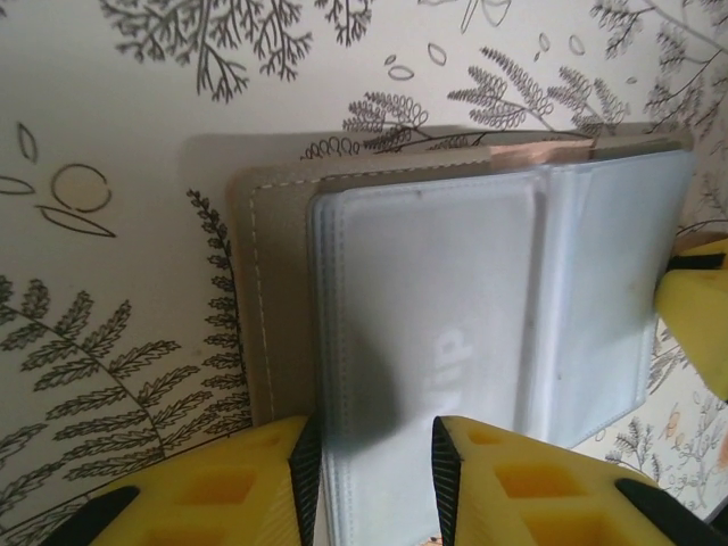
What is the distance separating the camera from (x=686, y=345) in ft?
0.468

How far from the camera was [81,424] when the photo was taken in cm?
7.4

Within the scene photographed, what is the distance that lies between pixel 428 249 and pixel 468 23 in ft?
0.165

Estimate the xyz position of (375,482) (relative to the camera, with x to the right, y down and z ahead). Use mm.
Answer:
(2, 49, 103)

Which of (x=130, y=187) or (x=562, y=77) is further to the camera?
(x=562, y=77)

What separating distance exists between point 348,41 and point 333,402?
71mm

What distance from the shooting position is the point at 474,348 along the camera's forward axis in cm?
10.9

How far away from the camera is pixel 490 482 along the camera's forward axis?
0.207ft

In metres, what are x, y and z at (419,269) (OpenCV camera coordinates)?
(0.011, -0.001, 0.093)

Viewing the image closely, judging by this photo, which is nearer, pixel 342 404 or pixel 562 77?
pixel 342 404

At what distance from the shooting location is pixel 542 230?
0.366 feet

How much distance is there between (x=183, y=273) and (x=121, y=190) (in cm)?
1.7

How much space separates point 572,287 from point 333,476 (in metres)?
0.083

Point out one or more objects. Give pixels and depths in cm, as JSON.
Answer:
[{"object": "inner pocket", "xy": [455, 286], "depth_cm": 10.0}]

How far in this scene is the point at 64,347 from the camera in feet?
0.228

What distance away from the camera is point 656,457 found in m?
0.216

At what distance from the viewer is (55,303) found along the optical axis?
2.65 inches

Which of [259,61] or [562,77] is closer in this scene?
[259,61]
